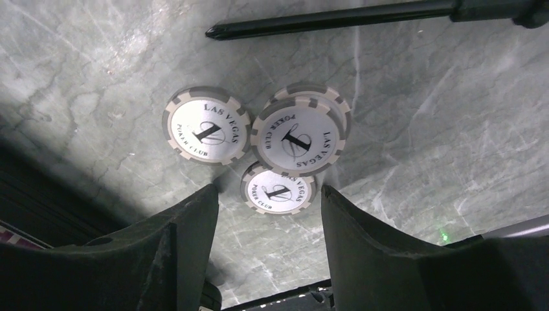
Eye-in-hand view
Query: I need the actual distance from the spot at pixel [331, 50] to the spot at pixel [414, 94], not the on-screen one. I need it in mm. Leave out the unit.
Result: 40
Query: Which sits in front relative to the camera, the spot at pixel [282, 64] or the spot at pixel [316, 179]?
Result: spot at pixel [282, 64]
Query: Depth estimate for the spot at pixel [33, 129], please. I need it in mm. Leave out the unit.
Result: 129
Query: what depth is the spot at pixel [331, 50] at
I need it in mm. Leave out the unit.
Result: 105
Query: How far does the spot at pixel [478, 83] lie from the point of view of this shot in mm? Leave out the unit.
Result: 112
Query: How far is the spot at pixel [330, 156] from where the picture was taken in mm? Leave out the unit.
Result: 125
Query: Tell me the distance from the viewpoint to the spot at pixel [414, 94]. I need it in mm. Leave out the unit.
Result: 116
